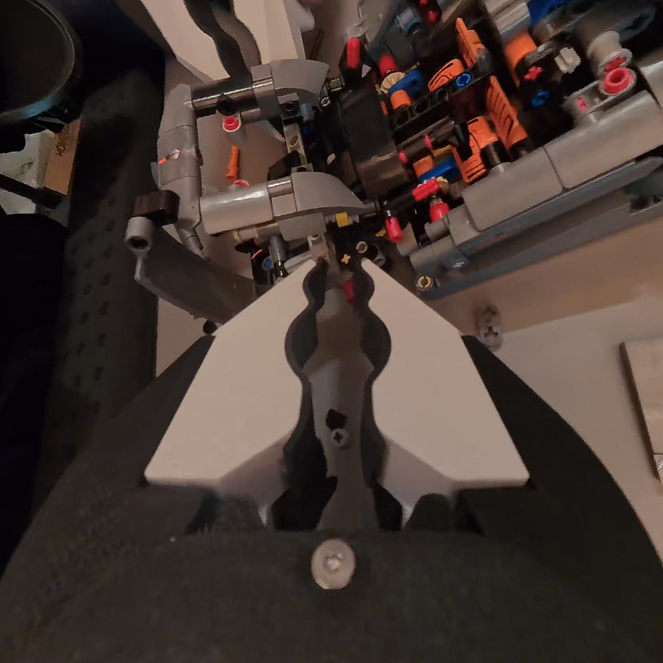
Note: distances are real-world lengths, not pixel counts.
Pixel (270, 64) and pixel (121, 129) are 8.7 inches apart.
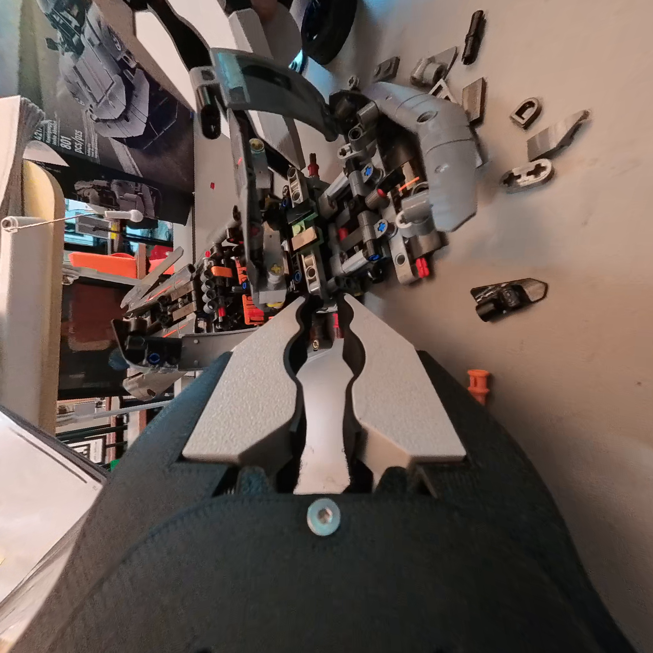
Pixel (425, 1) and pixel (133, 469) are 8.8 inches apart.
